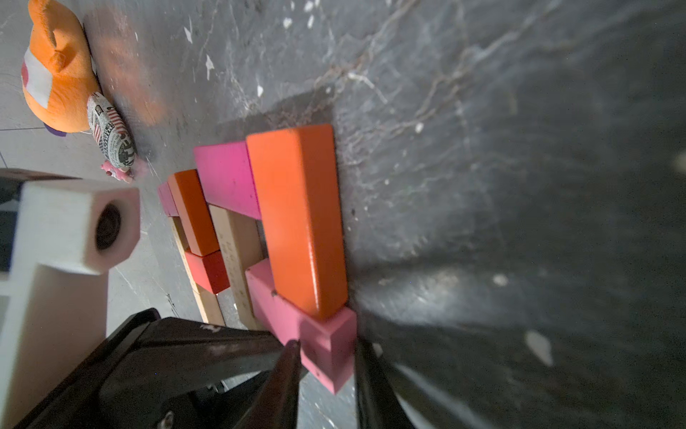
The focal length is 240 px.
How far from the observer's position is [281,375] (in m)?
0.073

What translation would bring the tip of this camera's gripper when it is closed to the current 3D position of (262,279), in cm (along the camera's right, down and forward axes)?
(-3.3, -2.2, 2.0)

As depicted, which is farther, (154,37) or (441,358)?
(154,37)

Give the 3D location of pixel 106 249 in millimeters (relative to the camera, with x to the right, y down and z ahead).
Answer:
(-87, 13, 93)

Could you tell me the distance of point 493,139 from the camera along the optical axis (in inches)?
1.93

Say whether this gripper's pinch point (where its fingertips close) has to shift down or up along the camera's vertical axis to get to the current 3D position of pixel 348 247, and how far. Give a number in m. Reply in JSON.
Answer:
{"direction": "up", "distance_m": 0.040}

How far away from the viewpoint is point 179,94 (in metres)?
0.162

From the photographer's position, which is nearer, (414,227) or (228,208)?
(414,227)

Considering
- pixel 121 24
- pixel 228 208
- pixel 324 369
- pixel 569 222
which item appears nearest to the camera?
pixel 569 222

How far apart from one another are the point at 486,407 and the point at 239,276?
0.116 meters

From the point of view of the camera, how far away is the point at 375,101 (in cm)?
6.5

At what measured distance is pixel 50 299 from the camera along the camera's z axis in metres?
0.086

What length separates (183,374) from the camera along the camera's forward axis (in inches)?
3.91

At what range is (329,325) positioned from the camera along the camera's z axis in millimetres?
86

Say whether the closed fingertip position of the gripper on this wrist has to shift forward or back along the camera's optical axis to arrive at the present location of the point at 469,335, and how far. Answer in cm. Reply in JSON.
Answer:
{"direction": "back", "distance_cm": 3.2}

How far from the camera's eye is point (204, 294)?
239 millimetres

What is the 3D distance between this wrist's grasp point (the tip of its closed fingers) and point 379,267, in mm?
41

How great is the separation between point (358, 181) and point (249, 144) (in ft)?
0.131

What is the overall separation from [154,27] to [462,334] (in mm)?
233

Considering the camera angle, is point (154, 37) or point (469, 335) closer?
point (469, 335)

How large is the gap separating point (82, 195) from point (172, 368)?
0.071 m

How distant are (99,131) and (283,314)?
440mm

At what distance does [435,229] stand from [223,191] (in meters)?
0.095

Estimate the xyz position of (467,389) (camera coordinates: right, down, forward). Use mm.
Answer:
(39, 46, 68)

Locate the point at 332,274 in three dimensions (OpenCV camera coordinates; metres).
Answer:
(0.001, 0.020, 0.084)

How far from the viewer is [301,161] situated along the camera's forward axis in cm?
6.9

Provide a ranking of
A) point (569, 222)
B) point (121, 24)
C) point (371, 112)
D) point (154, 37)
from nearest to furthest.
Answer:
point (569, 222) → point (371, 112) → point (154, 37) → point (121, 24)
